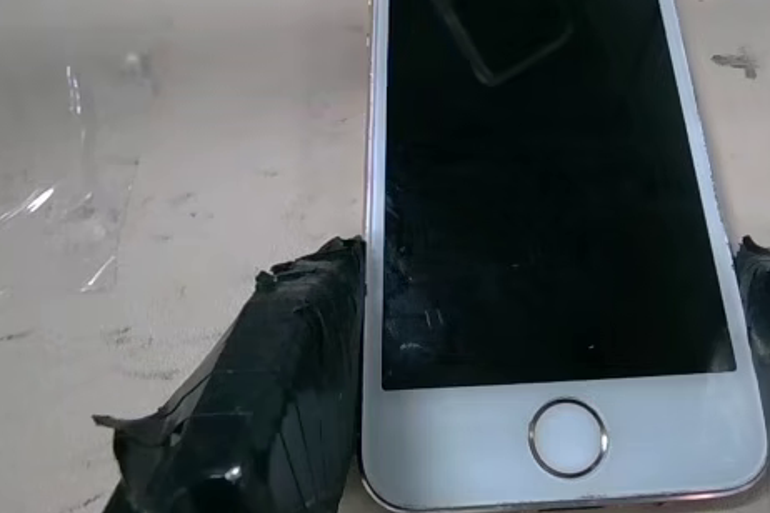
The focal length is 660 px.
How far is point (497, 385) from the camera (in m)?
0.092
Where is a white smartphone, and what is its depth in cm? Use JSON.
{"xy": [557, 360], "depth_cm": 9.3}
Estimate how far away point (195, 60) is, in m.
0.129
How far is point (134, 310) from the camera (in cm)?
10.6
